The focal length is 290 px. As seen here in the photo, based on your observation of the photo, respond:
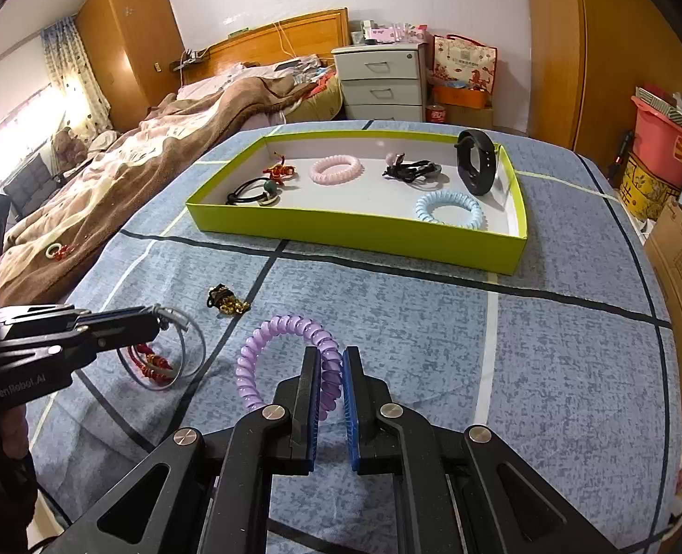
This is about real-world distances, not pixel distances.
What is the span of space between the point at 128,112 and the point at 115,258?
2467 mm

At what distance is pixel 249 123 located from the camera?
2.432 feet

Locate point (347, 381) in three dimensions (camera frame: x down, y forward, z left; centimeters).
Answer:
(3.6, 9.5, -0.3)

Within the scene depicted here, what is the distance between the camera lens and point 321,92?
3.617 ft

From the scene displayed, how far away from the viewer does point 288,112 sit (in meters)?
0.94

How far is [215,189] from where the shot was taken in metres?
0.27

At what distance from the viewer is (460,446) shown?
6.5cm

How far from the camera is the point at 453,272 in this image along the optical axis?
0.18m

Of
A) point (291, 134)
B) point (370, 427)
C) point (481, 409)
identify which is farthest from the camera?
point (291, 134)

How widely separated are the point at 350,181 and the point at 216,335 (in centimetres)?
18.3

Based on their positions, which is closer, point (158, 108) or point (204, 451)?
point (204, 451)

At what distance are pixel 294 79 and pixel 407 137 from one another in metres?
1.26

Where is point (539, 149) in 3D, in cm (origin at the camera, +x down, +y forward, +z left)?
(-16.7, 28.1, -26.2)

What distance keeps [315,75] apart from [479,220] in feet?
4.85

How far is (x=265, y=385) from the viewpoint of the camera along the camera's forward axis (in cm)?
14.5

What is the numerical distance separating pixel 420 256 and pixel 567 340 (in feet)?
0.37

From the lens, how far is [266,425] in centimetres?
7.0

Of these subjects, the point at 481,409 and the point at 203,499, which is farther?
the point at 481,409

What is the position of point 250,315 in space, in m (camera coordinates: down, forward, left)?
(0.025, 0.178, 0.058)

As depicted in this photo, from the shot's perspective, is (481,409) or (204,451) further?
(481,409)

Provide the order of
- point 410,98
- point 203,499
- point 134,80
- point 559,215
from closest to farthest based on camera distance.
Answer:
point 203,499 < point 559,215 < point 410,98 < point 134,80

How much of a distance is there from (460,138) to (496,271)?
14.2cm

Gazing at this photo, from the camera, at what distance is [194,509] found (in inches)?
1.75
